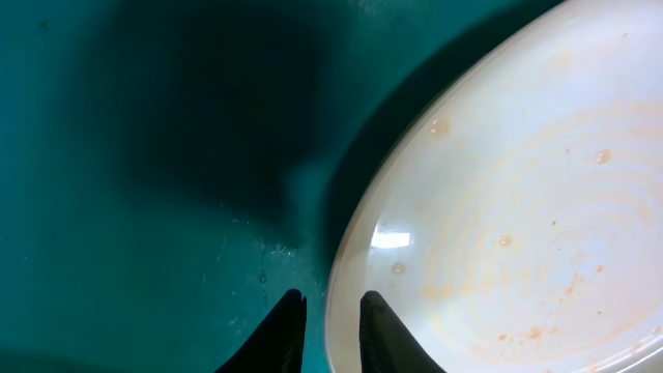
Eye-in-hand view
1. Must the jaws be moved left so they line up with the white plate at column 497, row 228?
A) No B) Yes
A)
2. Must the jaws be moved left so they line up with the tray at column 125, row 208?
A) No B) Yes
B)
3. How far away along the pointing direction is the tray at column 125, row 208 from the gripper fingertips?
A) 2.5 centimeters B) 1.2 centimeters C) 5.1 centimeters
B)
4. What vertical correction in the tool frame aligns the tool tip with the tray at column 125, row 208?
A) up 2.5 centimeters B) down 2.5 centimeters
A)
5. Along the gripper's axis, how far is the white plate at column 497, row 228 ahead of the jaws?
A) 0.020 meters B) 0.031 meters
A)
